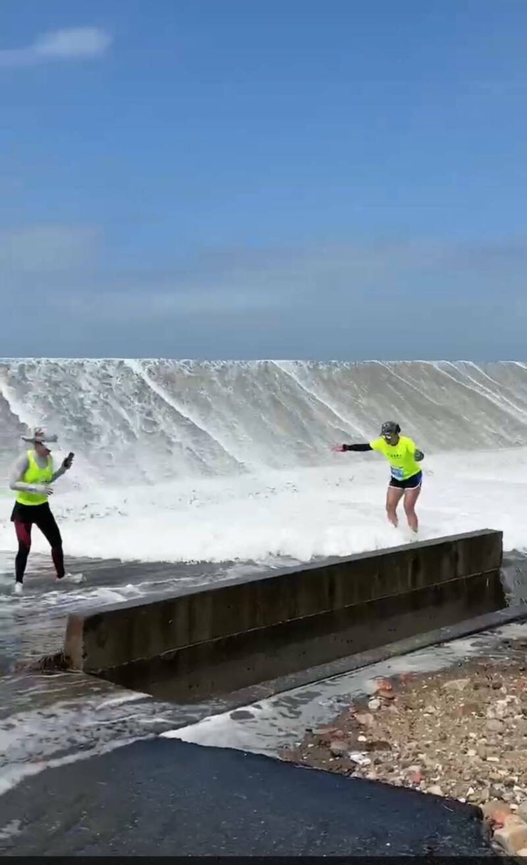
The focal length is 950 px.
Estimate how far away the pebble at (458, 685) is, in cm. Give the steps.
Endpoints: (444, 686), (468, 684)
True size: about 14.9 cm
Size in the image = sqrt((468 - 444)^2 + (686 - 684)^2) = 24 px
Depth = focal length * true size / size in the image = 950 * 14.9 / 24 = 589.8 cm
